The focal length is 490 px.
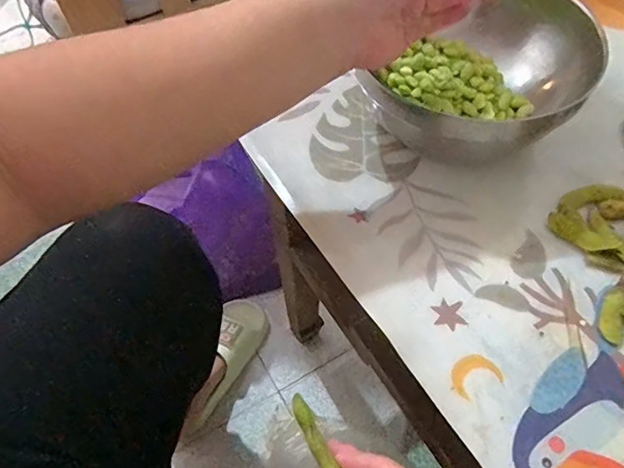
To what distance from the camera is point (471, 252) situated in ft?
1.154

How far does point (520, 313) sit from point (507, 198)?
0.323 feet

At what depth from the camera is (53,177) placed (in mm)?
264

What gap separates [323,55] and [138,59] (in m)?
0.104

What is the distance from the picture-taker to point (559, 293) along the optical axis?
330mm

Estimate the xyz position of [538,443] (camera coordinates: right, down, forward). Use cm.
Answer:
(13.0, 12.1, 28.0)

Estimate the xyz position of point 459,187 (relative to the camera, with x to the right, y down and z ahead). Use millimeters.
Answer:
(114, -36, 384)

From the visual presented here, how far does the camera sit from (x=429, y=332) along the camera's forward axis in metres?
0.318

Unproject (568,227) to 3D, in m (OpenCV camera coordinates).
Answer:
(0.182, -0.004, 0.351)

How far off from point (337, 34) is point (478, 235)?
0.173m

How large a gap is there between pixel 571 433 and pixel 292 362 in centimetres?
59.8

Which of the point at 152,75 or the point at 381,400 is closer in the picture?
the point at 152,75

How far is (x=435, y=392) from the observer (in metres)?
0.298

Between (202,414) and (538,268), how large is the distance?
0.614 m

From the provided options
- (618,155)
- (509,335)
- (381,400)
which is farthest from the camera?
(381,400)

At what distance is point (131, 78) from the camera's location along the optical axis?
27.0 cm

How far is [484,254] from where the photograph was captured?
1.150 ft

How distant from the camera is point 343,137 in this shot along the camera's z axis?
0.414m

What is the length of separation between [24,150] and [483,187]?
30.8cm

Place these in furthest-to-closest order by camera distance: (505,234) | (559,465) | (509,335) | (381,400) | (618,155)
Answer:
(381,400) → (618,155) → (505,234) → (509,335) → (559,465)

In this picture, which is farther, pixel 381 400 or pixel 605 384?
pixel 381 400

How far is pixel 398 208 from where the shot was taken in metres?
0.372

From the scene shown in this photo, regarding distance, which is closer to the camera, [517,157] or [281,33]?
[281,33]
